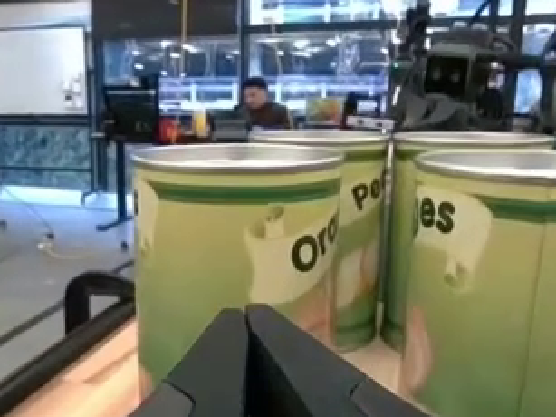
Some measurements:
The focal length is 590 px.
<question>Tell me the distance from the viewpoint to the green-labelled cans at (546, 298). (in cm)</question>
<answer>14.9</answer>
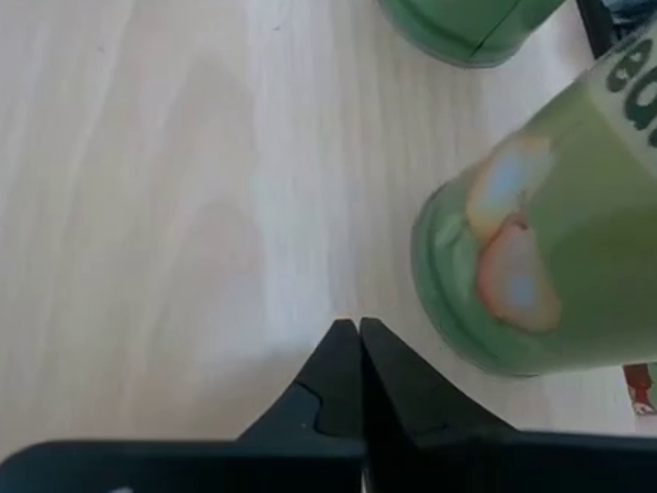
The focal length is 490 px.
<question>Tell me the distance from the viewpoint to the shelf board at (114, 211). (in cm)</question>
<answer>12.6</answer>
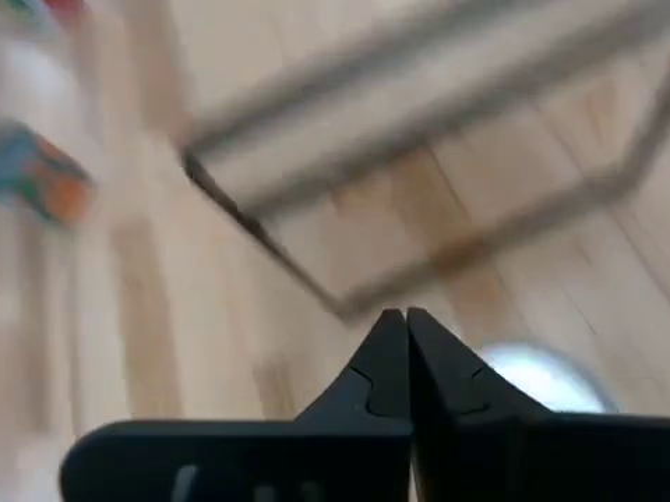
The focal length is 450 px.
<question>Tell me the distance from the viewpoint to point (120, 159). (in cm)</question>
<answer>40.6</answer>
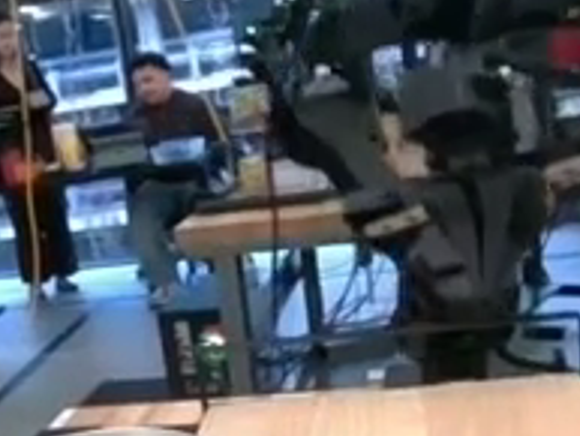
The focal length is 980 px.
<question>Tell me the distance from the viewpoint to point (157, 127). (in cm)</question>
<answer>414.2</answer>
